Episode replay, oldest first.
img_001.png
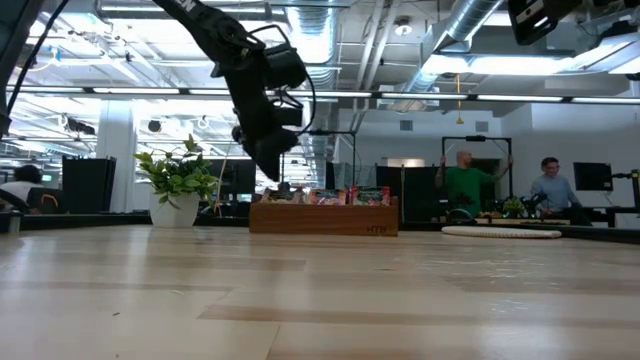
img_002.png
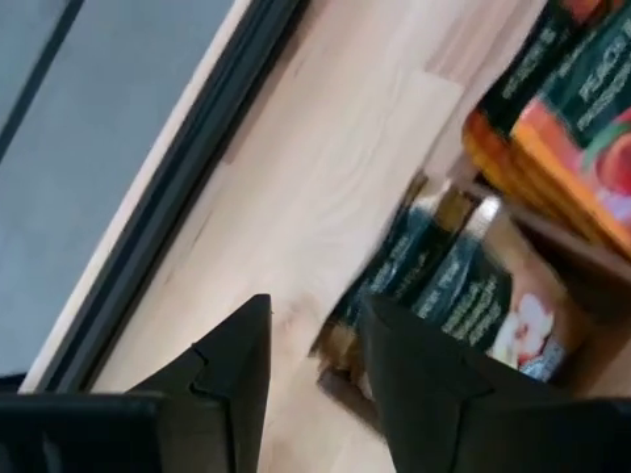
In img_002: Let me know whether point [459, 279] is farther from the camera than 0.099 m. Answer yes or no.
yes
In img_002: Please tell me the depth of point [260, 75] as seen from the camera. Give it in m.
0.223 m
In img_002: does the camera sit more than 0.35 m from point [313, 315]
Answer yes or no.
no
